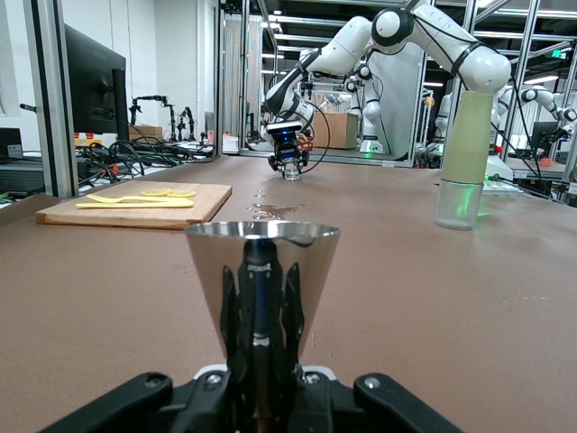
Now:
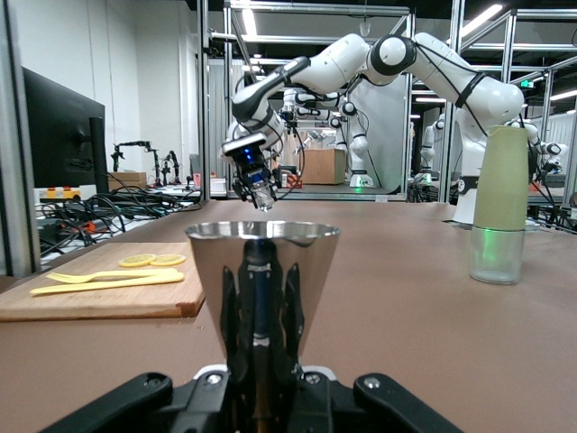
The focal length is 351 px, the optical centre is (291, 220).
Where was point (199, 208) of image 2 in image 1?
[211, 161]
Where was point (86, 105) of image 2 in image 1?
[109, 57]
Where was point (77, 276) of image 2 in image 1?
[109, 198]
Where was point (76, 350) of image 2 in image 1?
[113, 243]
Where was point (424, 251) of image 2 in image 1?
[405, 204]
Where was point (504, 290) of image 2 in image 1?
[458, 232]
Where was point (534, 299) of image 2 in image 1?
[478, 239]
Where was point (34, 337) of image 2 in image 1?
[82, 234]
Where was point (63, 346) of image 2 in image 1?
[103, 240]
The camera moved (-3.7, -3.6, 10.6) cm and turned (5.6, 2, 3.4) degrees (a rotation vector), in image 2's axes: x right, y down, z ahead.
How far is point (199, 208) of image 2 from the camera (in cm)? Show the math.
Match in image 1: (211, 161)
Lens distortion: small
With the camera's turn undone = (211, 161) rotated by (-5.6, -2, -3.4) degrees = (197, 201)
Disparity in y = 201 - 208 = -7 px, too small to triangulate
Depth ≈ 141.4 cm
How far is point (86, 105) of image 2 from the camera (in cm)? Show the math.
Match in image 1: (109, 57)
Lens distortion: small
With the camera's turn undone = (109, 57) rotated by (-5.6, -2, -3.4) degrees = (92, 105)
Disparity in x = 92 - 86 = 6 px, too small to triangulate
Depth ≈ 119.2 cm
